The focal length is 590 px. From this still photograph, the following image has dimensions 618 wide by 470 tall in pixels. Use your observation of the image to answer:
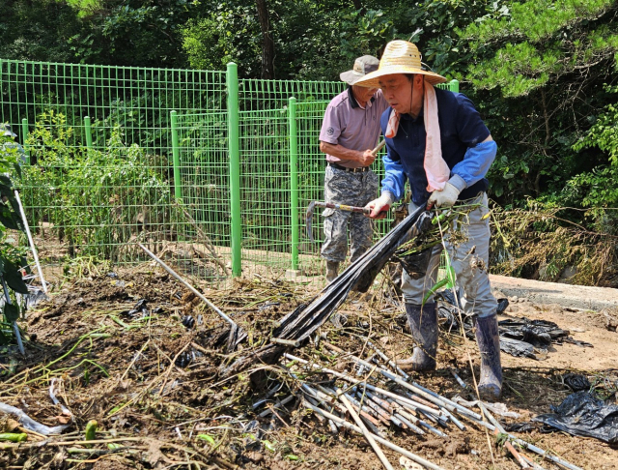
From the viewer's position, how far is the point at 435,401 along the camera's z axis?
3.30 m

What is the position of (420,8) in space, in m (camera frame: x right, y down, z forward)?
(1.97, -4.00, 10.38)

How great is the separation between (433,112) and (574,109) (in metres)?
6.08

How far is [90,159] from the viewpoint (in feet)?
20.0

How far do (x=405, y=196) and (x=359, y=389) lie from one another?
5.42ft

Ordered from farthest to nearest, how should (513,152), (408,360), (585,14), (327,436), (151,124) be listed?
(513,152) > (585,14) > (151,124) > (408,360) > (327,436)

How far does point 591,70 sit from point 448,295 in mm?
4914

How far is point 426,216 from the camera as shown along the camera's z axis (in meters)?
3.63

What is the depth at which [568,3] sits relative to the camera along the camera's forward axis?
7516 mm

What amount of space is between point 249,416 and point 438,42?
7.97 m

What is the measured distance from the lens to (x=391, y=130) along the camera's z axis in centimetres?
383

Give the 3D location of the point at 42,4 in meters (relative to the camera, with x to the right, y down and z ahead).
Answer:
(-7.09, -6.11, 15.60)

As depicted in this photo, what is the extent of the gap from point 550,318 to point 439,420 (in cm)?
292

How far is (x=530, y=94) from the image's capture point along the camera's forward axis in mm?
8820

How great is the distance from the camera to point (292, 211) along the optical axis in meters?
6.77

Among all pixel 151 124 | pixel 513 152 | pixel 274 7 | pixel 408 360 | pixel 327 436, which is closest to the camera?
pixel 327 436

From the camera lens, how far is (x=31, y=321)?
14.8 ft

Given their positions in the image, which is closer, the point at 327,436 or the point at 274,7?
the point at 327,436

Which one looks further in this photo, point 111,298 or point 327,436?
point 111,298

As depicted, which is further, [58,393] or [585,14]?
[585,14]

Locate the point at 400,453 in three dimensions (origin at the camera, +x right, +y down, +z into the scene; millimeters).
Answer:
(459, 1095, 2955)

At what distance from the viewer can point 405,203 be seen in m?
4.38

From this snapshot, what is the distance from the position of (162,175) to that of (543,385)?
436 cm
